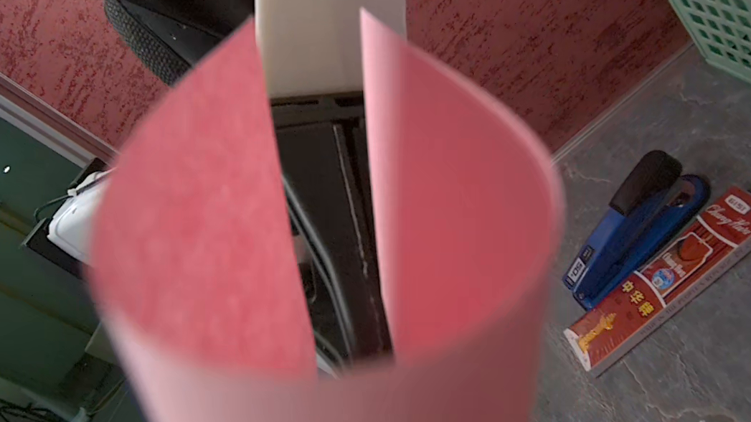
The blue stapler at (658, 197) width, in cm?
About 5.7 cm.
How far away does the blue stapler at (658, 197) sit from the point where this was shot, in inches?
About 17.2 in.
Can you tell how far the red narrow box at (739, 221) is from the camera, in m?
About 0.394 m.
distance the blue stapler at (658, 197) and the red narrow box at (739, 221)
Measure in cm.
About 6.4 cm.
